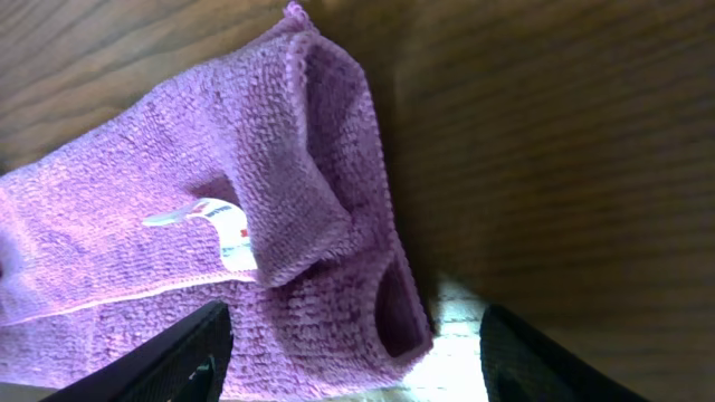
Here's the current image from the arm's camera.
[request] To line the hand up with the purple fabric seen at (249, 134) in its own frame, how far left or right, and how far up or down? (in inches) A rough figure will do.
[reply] It's 1 in to the left and 2 in up.
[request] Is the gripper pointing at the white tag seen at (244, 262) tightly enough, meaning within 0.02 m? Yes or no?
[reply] No.
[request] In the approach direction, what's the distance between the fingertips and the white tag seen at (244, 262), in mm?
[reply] 20 mm more.
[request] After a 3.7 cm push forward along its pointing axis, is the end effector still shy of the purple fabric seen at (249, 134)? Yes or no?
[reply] No.
